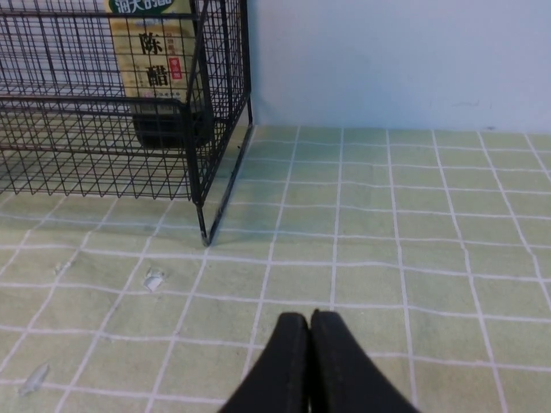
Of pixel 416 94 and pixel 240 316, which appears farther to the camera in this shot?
pixel 416 94

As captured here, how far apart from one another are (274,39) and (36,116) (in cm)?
30.9

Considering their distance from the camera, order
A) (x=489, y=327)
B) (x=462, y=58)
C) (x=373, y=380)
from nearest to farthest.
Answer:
(x=373, y=380) → (x=489, y=327) → (x=462, y=58)

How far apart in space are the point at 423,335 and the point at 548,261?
0.134 metres

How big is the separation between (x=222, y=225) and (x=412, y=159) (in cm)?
21.9

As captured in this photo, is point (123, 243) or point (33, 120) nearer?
point (123, 243)

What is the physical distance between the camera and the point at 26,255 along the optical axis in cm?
41.1

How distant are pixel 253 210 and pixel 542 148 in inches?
12.77

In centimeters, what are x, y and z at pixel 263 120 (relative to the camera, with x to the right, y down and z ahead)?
(-1.4, -10.2, 62.0)

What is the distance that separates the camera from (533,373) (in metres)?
0.306

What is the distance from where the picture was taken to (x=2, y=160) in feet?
1.807

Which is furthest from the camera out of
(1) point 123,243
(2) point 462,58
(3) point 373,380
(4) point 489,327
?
(2) point 462,58

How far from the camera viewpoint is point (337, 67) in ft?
1.879

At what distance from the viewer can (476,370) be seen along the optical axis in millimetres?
309

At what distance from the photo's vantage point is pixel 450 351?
321mm

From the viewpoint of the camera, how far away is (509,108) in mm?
580

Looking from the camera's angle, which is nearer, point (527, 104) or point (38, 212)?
point (38, 212)

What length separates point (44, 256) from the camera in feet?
1.346

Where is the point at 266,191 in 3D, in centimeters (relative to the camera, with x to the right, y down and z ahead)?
(-0.9, -1.4, 48.7)

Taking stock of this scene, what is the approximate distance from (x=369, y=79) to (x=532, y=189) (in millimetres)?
206

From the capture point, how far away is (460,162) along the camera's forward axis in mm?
531

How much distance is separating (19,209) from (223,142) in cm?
19.2

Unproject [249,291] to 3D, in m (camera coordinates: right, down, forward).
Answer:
(-0.018, 0.061, 0.371)
